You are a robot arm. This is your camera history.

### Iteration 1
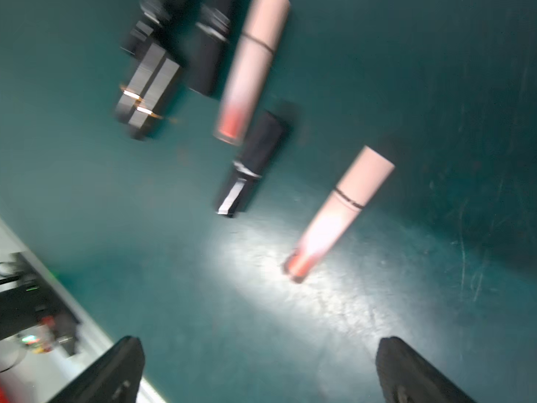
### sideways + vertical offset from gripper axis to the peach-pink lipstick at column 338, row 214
right 5.0 cm and up 1.9 cm


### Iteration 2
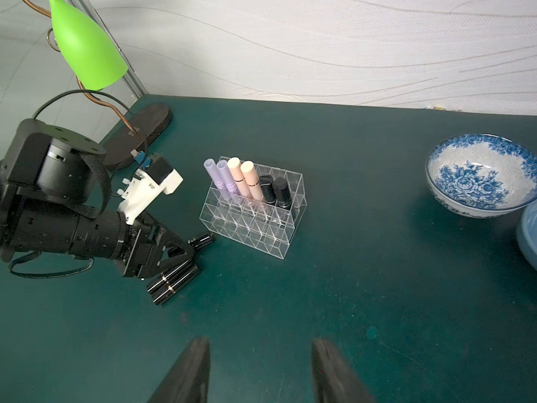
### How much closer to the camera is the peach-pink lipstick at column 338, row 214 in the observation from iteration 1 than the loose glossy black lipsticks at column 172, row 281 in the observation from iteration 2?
23.1 cm

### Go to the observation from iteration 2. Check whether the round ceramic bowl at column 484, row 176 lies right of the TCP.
yes

